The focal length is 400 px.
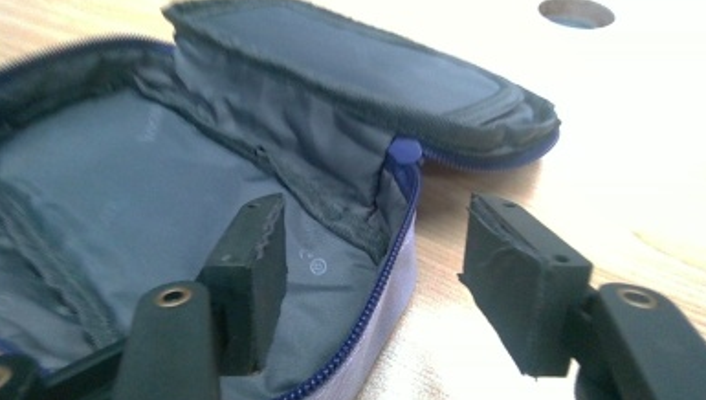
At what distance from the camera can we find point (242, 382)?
114mm

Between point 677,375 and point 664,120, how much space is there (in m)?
0.210

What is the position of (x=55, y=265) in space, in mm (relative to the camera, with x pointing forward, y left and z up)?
(150, 115, -25)

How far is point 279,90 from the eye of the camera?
0.621 feet

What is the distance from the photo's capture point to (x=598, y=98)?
0.735ft

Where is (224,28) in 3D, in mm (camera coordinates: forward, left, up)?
(221, 72, 96)

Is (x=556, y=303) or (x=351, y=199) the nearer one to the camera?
(x=556, y=303)

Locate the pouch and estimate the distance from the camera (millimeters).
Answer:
[140,186], 183 millimeters

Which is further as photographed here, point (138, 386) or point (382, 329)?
point (382, 329)

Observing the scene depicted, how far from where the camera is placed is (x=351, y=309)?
142 mm

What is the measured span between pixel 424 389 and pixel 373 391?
0.056 feet

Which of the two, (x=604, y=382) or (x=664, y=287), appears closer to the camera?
(x=604, y=382)

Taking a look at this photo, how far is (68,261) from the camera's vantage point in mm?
153

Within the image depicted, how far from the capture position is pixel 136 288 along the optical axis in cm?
14.5

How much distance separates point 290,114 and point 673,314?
15.9 cm

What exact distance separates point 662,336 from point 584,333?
0.012 m

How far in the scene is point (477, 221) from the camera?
3.59 inches

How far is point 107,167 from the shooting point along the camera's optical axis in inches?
7.43
